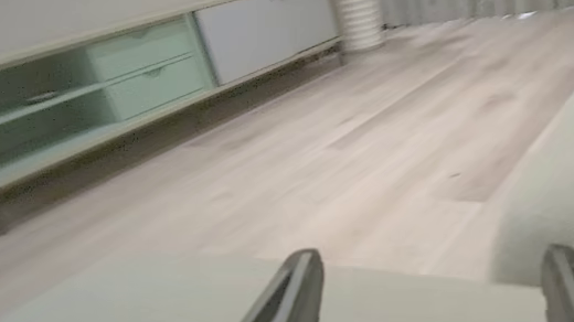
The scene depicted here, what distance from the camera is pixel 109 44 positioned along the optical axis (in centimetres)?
221.5

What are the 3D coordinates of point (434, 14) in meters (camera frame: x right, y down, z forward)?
(1.056, -1.065, 3.929)

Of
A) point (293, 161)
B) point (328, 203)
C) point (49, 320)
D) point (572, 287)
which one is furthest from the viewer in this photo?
point (293, 161)

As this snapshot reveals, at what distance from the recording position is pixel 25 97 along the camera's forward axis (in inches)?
84.19

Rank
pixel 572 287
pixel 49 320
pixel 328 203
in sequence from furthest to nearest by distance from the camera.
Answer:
1. pixel 328 203
2. pixel 49 320
3. pixel 572 287

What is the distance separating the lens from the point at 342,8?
10.985 ft

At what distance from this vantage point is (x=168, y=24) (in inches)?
94.03

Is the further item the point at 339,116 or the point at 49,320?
the point at 339,116

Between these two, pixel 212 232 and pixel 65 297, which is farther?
pixel 212 232

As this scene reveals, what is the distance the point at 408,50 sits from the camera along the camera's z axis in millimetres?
3240

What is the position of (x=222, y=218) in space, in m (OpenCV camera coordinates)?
(-0.173, 0.164, 1.596)

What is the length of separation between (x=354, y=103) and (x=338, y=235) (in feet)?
3.930

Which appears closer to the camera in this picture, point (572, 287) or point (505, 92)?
point (572, 287)

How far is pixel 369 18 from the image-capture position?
3.465 metres

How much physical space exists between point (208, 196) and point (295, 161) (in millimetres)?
308

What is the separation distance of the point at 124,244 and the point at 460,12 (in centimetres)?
300.3

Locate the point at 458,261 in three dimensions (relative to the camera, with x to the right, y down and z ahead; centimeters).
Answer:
(33.5, 19.8, 102.8)

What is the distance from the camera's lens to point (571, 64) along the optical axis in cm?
212.2

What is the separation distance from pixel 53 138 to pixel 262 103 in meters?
0.971

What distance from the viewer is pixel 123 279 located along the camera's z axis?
21.48 inches

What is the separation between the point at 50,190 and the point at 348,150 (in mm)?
1202

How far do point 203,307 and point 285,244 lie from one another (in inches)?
35.44

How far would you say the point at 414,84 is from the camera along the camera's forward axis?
244.5 cm
